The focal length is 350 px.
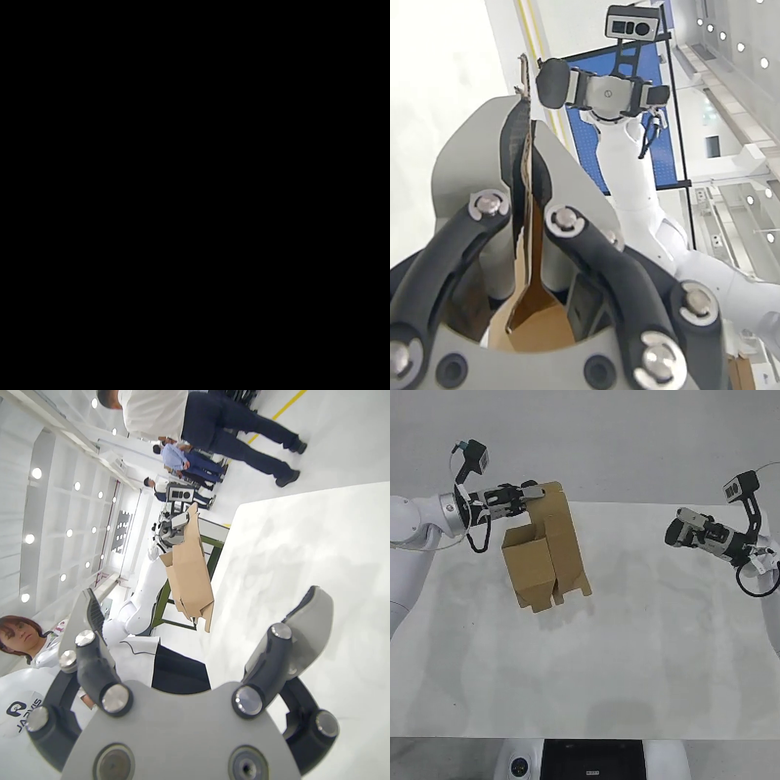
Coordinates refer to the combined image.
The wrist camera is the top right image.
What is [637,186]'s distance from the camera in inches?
23.36

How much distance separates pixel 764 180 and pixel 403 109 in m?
6.902

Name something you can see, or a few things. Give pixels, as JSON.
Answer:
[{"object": "carton", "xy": [529, 319]}]

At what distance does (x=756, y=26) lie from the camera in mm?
6299

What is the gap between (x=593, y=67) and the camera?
3.083 metres

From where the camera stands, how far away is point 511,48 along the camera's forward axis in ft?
8.200

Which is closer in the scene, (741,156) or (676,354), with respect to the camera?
(676,354)

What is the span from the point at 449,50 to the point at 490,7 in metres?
1.989

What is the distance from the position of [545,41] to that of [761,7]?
4999 millimetres

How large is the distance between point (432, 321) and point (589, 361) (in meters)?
0.030

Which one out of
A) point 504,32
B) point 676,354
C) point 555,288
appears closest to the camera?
point 676,354

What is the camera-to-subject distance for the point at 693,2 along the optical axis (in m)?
6.919

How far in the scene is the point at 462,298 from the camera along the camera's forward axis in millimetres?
82

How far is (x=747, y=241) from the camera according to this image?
20.286 ft

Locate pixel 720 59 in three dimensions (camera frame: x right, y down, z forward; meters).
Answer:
(2.828, -2.790, 7.243)

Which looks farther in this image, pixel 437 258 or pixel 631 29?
pixel 631 29

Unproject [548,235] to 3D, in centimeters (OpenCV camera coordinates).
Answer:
(-0.9, 1.0, 9.0)

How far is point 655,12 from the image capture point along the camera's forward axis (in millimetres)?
415
